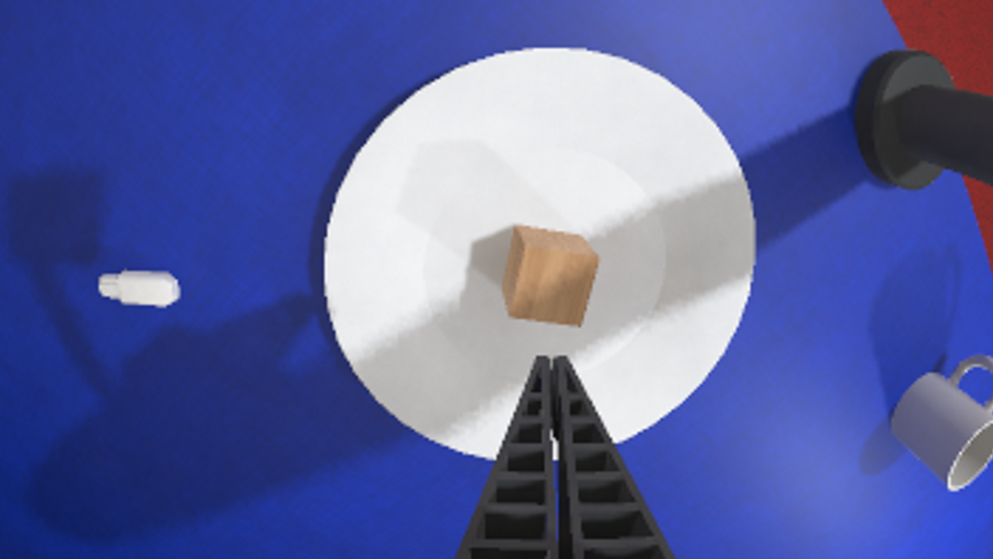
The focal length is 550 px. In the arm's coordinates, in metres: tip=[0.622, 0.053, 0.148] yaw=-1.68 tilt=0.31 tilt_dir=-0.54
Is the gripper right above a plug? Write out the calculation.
Plug: pixel (139, 286)
Spot straight below the gripper: (497, 221)
Error right in the image ≈ -0.198 m
Error up in the image ≈ -0.028 m
Image right, in the arm's axes = (cos(yaw), sin(yaw)) = (cos(-1.68), sin(-1.68)) = (-0.109, -0.994)
Image up, in the arm's axes = (-sin(yaw), cos(yaw)) = (0.994, -0.109)
Move = error right * image right + error up * image up = -0.198 * (-0.109, -0.994) + (-0.028) * (0.994, -0.109) = (-0.006, 0.200) m
Goal = tip + move = (0.622, 0.053) + (-0.006, 0.200) = (0.616, 0.253) m
Length of the move = sqrt((-0.006)^2 + 0.200^2) = 0.200 m
Lined up (within 0.02 m)? 0.200 >= 0.02, so no
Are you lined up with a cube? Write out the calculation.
Cube: pixel (548, 275)
Spot straight below the gripper: (497, 221)
Error right in the image ≈ 0.020 m
Error up in the image ≈ -0.016 m
Image right, in the arm's axes = (cos(yaw), sin(yaw)) = (cos(-1.68), sin(-1.68)) = (-0.109, -0.994)
Image up, in the arm's axes = (-sin(yaw), cos(yaw)) = (0.994, -0.109)
Move = error right * image right + error up * image up = 0.020 * (-0.109, -0.994) + (-0.016) * (0.994, -0.109) = (-0.018, -0.018) m
Goal = tip + move = (0.622, 0.053) + (-0.018, -0.018) = (0.604, 0.035) m
Length of the move = sqrt((-0.018)^2 + (-0.018)^2) = 0.025 m
Lined up (within 0.02 m)? 0.025 >= 0.02, so no
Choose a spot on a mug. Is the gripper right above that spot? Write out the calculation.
Mug: pixel (952, 424)
Spot straight below the gripper: (497, 221)
Error right in the image ≈ 0.346 m
Error up in the image ≈ -0.144 m
Image right, in the arm's axes = (cos(yaw), sin(yaw)) = (cos(-1.68), sin(-1.68)) = (-0.109, -0.994)
Image up, in the arm's axes = (-sin(yaw), cos(yaw)) = (0.994, -0.109)
Move = error right * image right + error up * image up = 0.346 * (-0.109, -0.994) + (-0.144) * (0.994, -0.109) = (-0.181, -0.328) m
Goal = tip + move = (0.622, 0.053) + (-0.181, -0.328) = (0.441, -0.275) m
Length of the move = sqrt((-0.181)^2 + (-0.328)^2) = 0.375 m
Lined up (within 0.02 m)? 0.375 >= 0.02, so no
